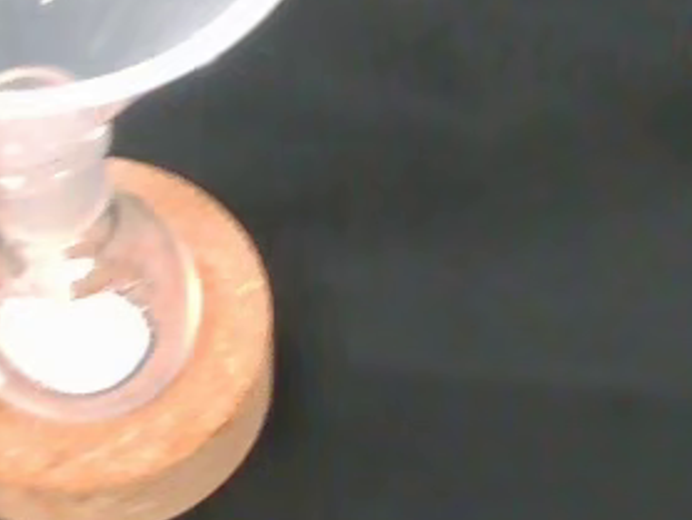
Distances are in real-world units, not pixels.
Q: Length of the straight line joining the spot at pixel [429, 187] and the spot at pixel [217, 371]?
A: I'd say 86 mm.
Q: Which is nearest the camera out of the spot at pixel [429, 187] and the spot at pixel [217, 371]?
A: That would be the spot at pixel [217, 371].
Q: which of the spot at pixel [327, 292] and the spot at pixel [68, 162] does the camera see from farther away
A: The farther one is the spot at pixel [327, 292].
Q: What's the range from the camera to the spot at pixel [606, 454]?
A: 336 mm.
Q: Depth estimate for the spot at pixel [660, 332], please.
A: Maybe 353 mm.
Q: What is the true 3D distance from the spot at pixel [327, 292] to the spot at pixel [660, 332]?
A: Roughly 78 mm in a straight line.
